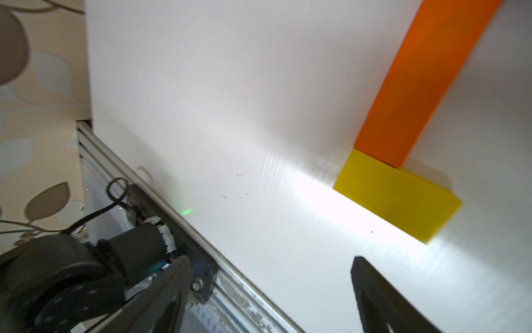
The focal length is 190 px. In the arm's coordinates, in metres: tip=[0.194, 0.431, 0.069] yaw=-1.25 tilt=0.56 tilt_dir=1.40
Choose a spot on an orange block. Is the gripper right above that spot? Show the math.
Orange block: pixel (447, 25)
Going straight down, the gripper lands at: (304, 219)
Error right in the picture ~ 0.065 m
Error up in the picture ~ 0.109 m
Picture right, in the arm's axes = (cos(yaw), sin(yaw)) = (cos(-1.25), sin(-1.25)) = (0.315, -0.949)
Picture up, in the arm's axes = (-sin(yaw), cos(yaw)) = (0.949, 0.315)
Move = error right * picture right + error up * picture up = 0.065 * (0.315, -0.949) + 0.109 * (0.949, 0.315) = (0.124, -0.027) m
New position = tip + move = (0.194, 0.431) + (0.124, -0.027) = (0.318, 0.404) m
Length of the move = sqrt(0.124**2 + (-0.027)**2) = 0.127 m
Lined up (within 0.02 m)? 0.127 >= 0.02, so no
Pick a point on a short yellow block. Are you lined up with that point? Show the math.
Short yellow block: pixel (416, 205)
Going straight down, the gripper lands at: (304, 219)
Error right in the picture ~ 0.064 m
Error up in the picture ~ 0.029 m
Picture right, in the arm's axes = (cos(yaw), sin(yaw)) = (cos(-1.25), sin(-1.25)) = (0.315, -0.949)
Picture up, in the arm's axes = (-sin(yaw), cos(yaw)) = (0.949, 0.315)
Move = error right * picture right + error up * picture up = 0.064 * (0.315, -0.949) + 0.029 * (0.949, 0.315) = (0.048, -0.052) m
New position = tip + move = (0.194, 0.431) + (0.048, -0.052) = (0.242, 0.379) m
Length of the move = sqrt(0.048**2 + (-0.052)**2) = 0.071 m
Lined up (within 0.02 m)? 0.071 >= 0.02, so no
